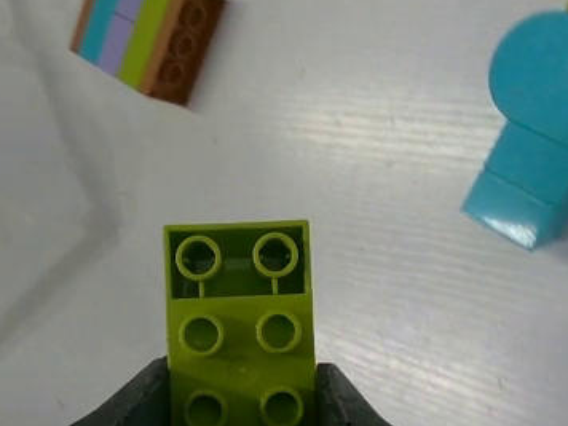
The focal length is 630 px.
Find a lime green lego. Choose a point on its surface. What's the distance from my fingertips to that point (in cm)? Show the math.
Where the fingertips would meet: pixel (245, 375), depth ≈ 14.9 cm
Lime green lego: pixel (240, 278), depth ≈ 13.8 cm
Ahead = object depth - fingertip depth = 13.8 - 14.9 = -1.1 cm
Right of the fingertips ≈ -0.1 cm
Down from the fingertips ≈ -2.3 cm
Total distance = √(ahead² + right² + down²) = √((-1.1)² + (-0.1)² + (-2.3)²) = 2.6 cm
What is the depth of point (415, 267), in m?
0.284
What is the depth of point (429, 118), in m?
0.276
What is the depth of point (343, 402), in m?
0.114
